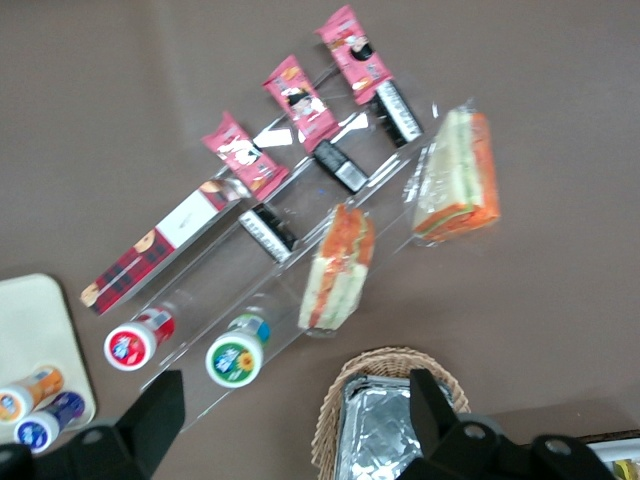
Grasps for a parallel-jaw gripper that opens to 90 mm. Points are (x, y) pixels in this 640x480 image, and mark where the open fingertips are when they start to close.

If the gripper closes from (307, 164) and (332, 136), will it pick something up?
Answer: Yes

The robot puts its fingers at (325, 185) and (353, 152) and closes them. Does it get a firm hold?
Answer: Yes

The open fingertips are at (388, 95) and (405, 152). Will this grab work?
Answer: No

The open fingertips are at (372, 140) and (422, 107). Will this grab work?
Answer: Yes

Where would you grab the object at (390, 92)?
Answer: [[375, 129], [412, 104]]

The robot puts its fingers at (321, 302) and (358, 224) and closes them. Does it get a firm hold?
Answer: No

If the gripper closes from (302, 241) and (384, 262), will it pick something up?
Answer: Yes

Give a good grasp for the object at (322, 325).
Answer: [[295, 252], [382, 278]]

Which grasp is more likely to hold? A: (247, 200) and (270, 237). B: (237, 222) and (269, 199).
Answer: B

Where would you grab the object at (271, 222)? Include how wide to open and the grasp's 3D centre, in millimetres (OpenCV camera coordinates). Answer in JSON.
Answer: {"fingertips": [[257, 248], [288, 219]], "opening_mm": 54, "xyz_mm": [-65, -8, 489]}

